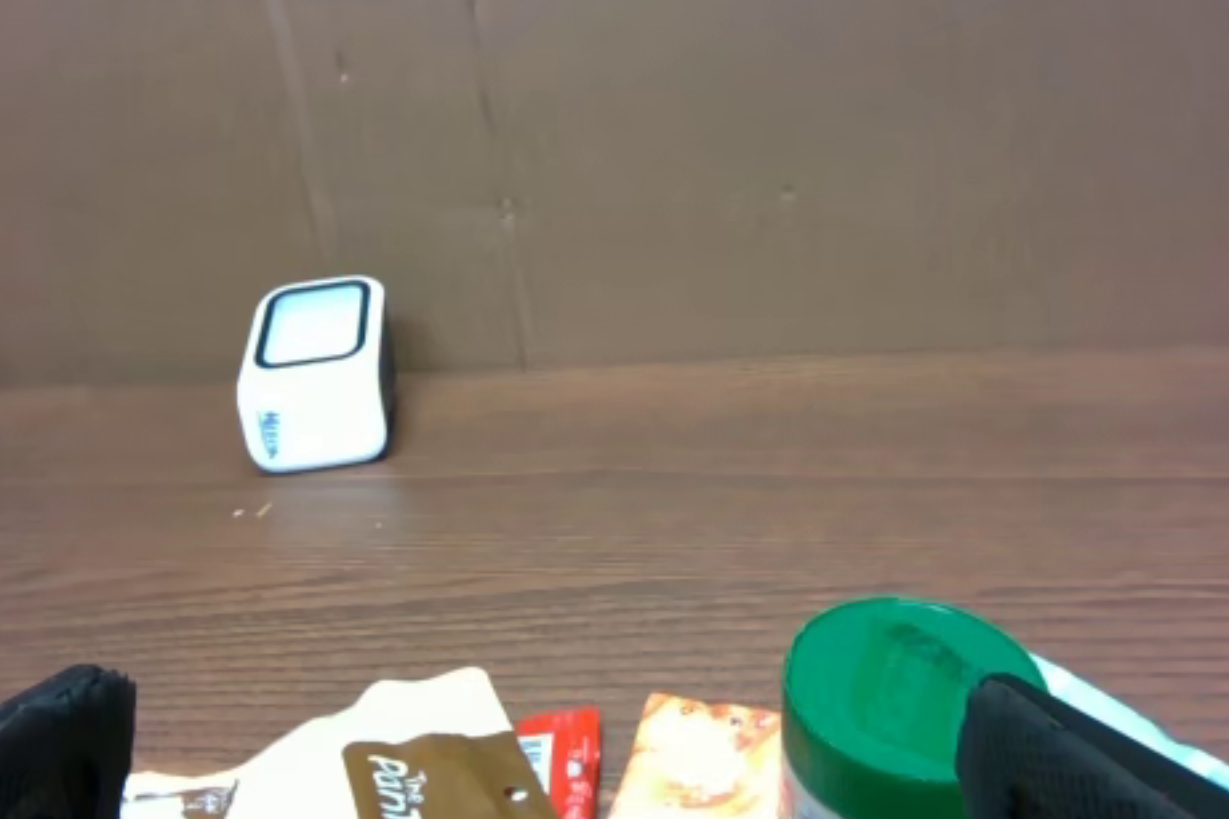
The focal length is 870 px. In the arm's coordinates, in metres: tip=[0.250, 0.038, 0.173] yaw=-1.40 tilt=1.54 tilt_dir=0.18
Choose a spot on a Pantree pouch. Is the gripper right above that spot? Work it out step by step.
Pantree pouch: pixel (393, 796)
Going straight down, the gripper lands: below the image
Gap right in the image ~ -0.073 m
Gap up in the image ~ 0.127 m
Image right, in the arm's axes = (cos(yaw), sin(yaw)) = (cos(-1.40), sin(-1.40)) = (0.170, -0.985)
Image up, in the arm's axes = (-sin(yaw), cos(yaw)) = (0.985, 0.170)
Move = gap right * image right + gap up * image up = -0.073 * (0.170, -0.985) + 0.127 * (0.985, 0.170) = (0.113, 0.093) m
New position = tip + move = (0.250, 0.038) + (0.113, 0.093) = (0.363, 0.131) m
Distance to move = sqrt(0.113**2 + 0.093**2) = 0.146 m
Lined up (within 0.02 m)? 0.146 >= 0.02, so no
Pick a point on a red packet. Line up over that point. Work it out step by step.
Red packet: pixel (561, 734)
Going straight down, the gripper lands: below the image
Gap right in the image ~ -0.019 m
Gap up in the image ~ 0.162 m
Image right, in the arm's axes = (cos(yaw), sin(yaw)) = (cos(-1.40), sin(-1.40)) = (0.170, -0.985)
Image up, in the arm's axes = (-sin(yaw), cos(yaw)) = (0.985, 0.170)
Move = gap right * image right + gap up * image up = -0.019 * (0.170, -0.985) + 0.162 * (0.985, 0.170) = (0.156, 0.046) m
New position = tip + move = (0.250, 0.038) + (0.156, 0.046) = (0.406, 0.084) m
Distance to move = sqrt(0.156**2 + 0.046**2) = 0.163 m
Lined up already (within 0.02 m)? 0.163 >= 0.02, so no
